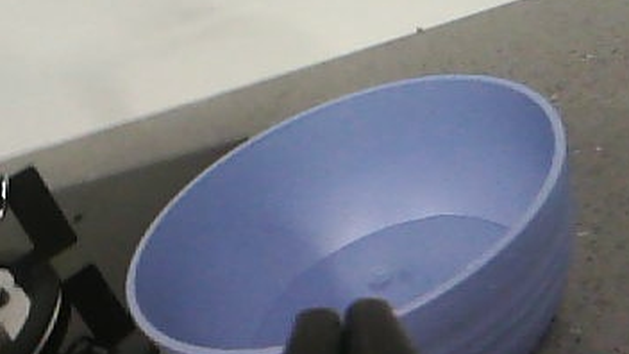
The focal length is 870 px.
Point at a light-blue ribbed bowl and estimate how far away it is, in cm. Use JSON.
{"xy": [417, 193], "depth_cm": 34.8}
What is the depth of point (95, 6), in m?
0.62
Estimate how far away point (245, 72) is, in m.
0.63
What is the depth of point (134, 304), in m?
0.27
